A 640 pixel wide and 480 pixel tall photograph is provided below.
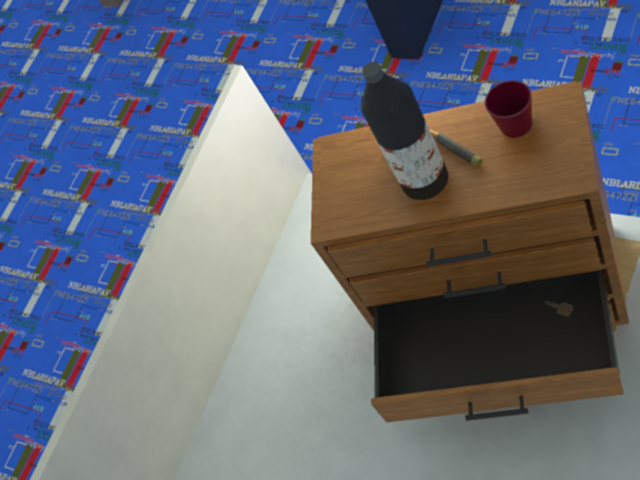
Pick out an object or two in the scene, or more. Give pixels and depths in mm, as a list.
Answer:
- cup (510, 104): 1735 mm

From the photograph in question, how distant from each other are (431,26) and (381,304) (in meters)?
1.856

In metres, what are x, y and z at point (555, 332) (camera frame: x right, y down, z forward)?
(0.462, 0.181, 1.907)

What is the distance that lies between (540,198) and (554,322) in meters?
0.371

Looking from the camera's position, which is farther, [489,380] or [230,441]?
[230,441]

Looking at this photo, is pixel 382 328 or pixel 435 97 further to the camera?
pixel 435 97

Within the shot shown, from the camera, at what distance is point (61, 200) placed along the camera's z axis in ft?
12.644

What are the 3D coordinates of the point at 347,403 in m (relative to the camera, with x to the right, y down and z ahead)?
(0.061, 0.362, 2.154)

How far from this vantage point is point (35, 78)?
431.1 centimetres

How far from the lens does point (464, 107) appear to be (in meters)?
1.800

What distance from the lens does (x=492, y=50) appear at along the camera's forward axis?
3.455 metres

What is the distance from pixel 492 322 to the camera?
1.966 m

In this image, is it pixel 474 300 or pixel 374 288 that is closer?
pixel 374 288

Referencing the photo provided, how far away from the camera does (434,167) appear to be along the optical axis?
167.1 cm

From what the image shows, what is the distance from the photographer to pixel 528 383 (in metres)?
1.767

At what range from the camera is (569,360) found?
186.8cm

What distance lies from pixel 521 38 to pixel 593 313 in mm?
1768

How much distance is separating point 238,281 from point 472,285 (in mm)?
669
